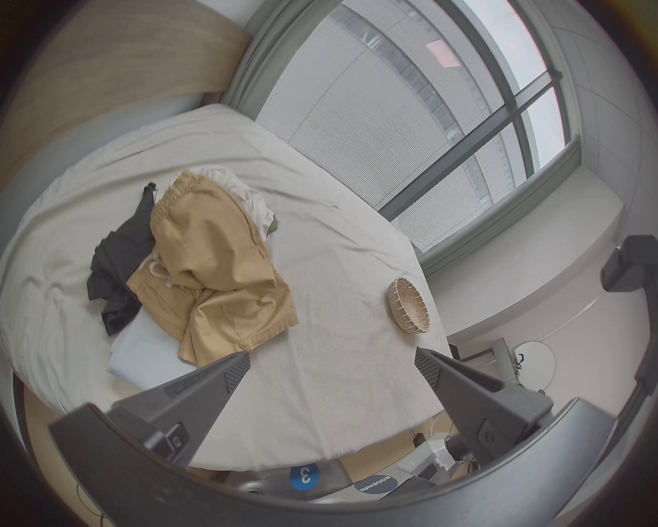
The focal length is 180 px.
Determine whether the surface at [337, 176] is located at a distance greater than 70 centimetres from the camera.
Yes

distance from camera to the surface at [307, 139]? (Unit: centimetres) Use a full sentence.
The distance from the camera to the surface at [307, 139] is 113.2 centimetres.

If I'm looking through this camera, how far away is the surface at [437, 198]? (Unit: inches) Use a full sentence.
From the viewpoint of this photo, the surface at [437, 198] is 55.3 inches away.

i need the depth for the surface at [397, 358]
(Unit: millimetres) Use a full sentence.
The surface at [397, 358] lies at roughly 575 millimetres from the camera.

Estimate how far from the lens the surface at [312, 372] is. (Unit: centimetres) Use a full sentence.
From where the picture was taken, the surface at [312, 372] is about 36.5 centimetres away.

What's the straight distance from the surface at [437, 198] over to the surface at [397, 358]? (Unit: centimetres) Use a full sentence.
The segment joining the surface at [437, 198] and the surface at [397, 358] has a length of 145.3 centimetres.

